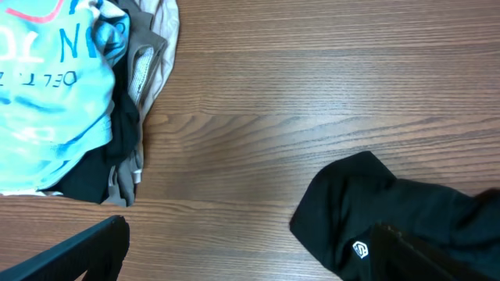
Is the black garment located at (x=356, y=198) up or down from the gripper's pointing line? down
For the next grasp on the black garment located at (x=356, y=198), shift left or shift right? right
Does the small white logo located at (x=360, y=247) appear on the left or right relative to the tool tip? right
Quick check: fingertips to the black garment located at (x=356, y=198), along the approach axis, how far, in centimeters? ~16.8 cm
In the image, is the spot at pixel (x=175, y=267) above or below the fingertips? below
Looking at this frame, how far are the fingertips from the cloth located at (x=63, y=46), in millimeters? ~258 mm
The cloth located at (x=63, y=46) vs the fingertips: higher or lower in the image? higher
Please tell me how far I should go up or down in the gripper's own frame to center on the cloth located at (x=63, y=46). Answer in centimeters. 4.8 cm up
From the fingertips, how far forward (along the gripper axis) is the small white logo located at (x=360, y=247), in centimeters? ~13.8 cm
